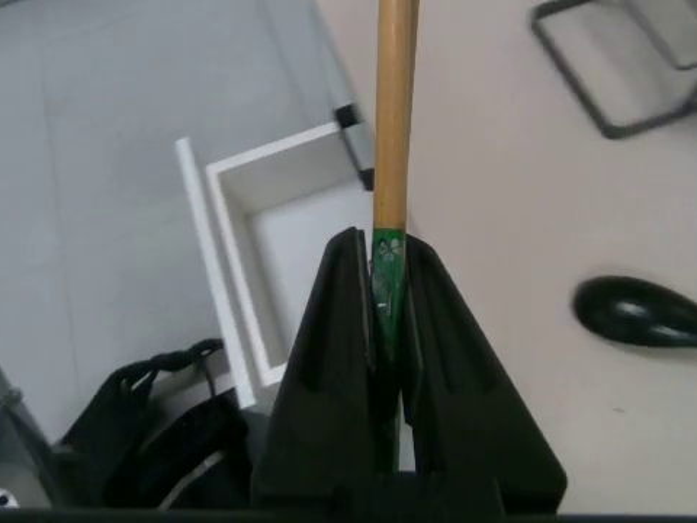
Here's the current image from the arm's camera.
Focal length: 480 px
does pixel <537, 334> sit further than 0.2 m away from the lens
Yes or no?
yes
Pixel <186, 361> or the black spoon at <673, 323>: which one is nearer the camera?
black spoon at <673, 323>
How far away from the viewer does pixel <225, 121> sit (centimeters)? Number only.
124.9
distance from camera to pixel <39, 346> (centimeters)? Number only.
112.6
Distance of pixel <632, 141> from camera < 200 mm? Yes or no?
no
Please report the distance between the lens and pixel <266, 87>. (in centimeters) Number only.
126.5
